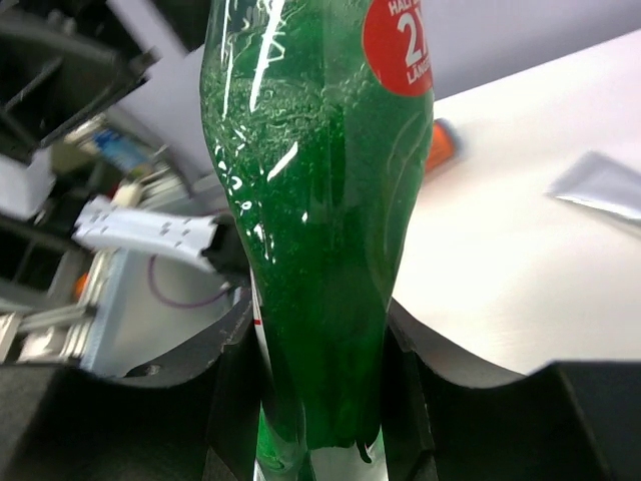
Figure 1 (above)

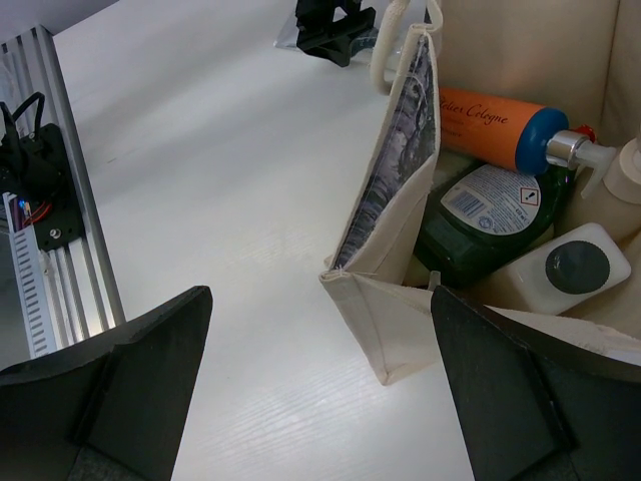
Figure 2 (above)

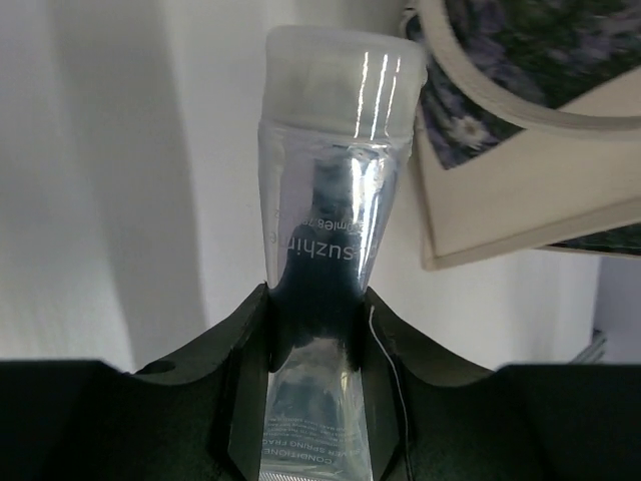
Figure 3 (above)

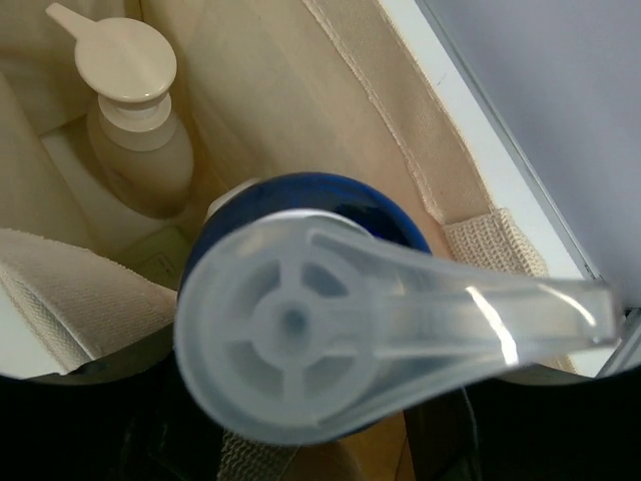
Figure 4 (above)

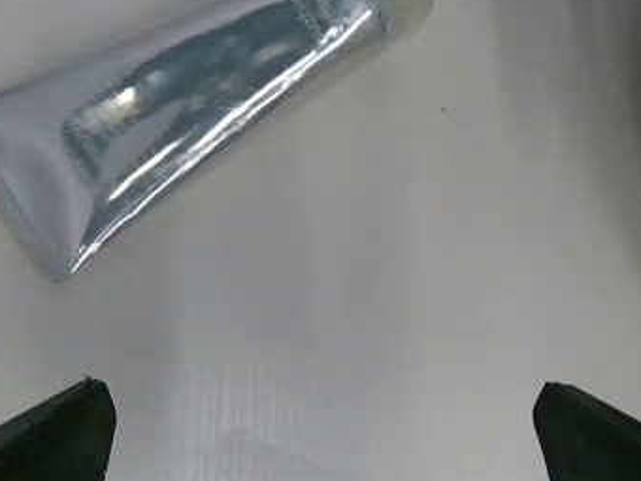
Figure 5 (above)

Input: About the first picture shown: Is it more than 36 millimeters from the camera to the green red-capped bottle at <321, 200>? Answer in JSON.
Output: {"estimate": true}
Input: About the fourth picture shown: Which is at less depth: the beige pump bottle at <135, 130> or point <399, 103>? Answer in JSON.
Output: {"estimate": "point <399, 103>"}
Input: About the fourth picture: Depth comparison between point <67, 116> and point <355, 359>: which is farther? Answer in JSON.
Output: {"estimate": "point <67, 116>"}
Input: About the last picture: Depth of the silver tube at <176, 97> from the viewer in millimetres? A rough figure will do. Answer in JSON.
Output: {"estimate_mm": 297}
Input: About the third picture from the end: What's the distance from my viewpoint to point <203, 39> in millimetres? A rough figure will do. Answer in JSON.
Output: {"estimate_mm": 216}
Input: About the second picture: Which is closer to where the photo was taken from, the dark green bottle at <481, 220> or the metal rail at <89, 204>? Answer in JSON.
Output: {"estimate": "dark green bottle"}
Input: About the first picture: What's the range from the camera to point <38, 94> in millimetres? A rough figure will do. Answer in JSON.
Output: {"estimate_mm": 192}
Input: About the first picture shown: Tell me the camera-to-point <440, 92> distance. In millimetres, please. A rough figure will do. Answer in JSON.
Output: {"estimate_mm": 673}
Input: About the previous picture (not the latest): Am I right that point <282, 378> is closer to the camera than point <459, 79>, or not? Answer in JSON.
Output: {"estimate": true}
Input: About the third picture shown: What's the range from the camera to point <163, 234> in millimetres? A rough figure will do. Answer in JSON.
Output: {"estimate_mm": 218}
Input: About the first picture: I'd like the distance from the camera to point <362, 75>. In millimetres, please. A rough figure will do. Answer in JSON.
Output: {"estimate_mm": 74}
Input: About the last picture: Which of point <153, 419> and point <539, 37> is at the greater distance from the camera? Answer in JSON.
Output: {"estimate": "point <539, 37>"}
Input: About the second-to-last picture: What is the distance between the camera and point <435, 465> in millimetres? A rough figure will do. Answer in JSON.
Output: {"estimate_mm": 92}
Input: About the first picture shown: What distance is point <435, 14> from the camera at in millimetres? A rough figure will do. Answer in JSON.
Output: {"estimate_mm": 557}
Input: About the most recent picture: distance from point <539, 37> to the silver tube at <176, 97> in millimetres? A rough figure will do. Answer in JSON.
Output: {"estimate_mm": 200}
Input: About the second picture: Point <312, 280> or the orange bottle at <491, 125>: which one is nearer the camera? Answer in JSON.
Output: {"estimate": "orange bottle at <491, 125>"}
